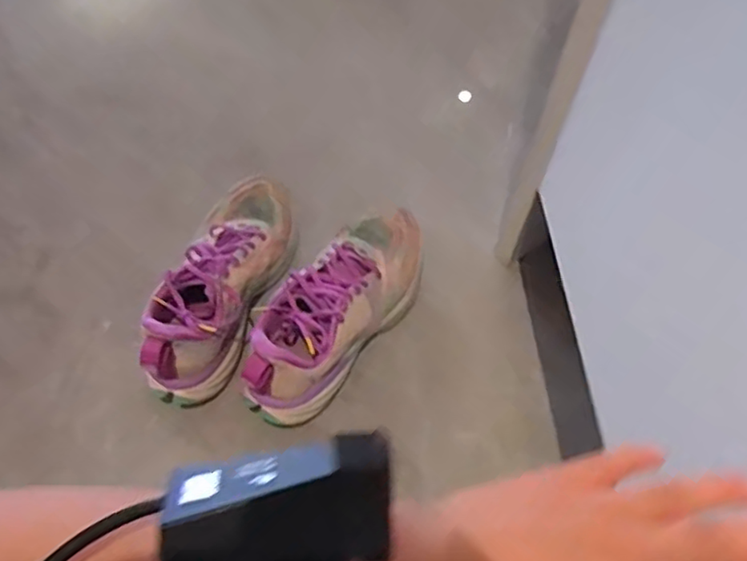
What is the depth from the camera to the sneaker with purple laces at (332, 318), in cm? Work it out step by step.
Edge pixels: (412, 214), (247, 405)
Actual size parallel to the image plane: about 26.1 cm
Size in the image = sqrt((412 - 247)^2 + (405 - 214)^2) = 252 px
Focal length: about 620 px
Distance from the camera = focal length * actual size / size in the image = 620 * 26.1 / 252 = 64.2 cm
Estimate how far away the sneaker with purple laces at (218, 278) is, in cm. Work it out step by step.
Edge pixels: (272, 180), (159, 397)
Actual size parallel to the image plane: about 25.9 cm
Size in the image = sqrt((272 - 159)^2 + (397 - 180)^2) = 245 px
Distance from the camera = focal length * actual size / size in the image = 620 * 25.9 / 245 = 65.5 cm
